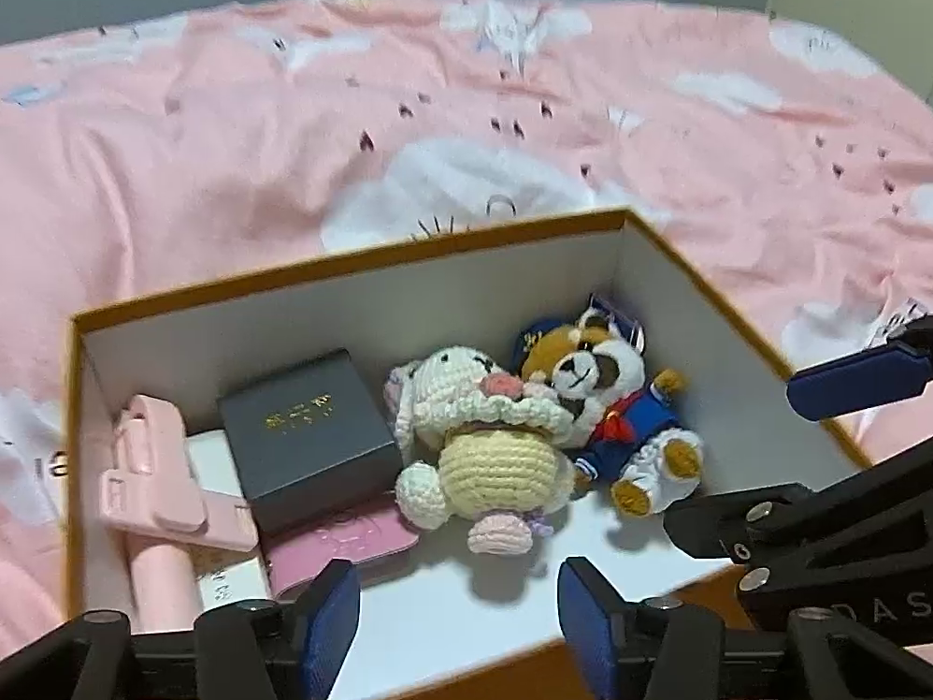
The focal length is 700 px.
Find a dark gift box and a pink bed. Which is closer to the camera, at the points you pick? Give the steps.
Dark gift box: pixel (311, 430), depth ~ 32.3 cm
Pink bed: pixel (274, 140), depth ~ 44.5 cm
Depths: 32.3 < 44.5
Closer to the camera: dark gift box
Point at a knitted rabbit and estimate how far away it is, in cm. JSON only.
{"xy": [489, 430], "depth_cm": 30.6}
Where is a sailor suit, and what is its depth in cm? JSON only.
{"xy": [610, 402], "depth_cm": 35.7}
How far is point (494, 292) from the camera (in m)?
0.37
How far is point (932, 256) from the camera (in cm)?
48.6
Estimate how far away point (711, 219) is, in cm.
49.0
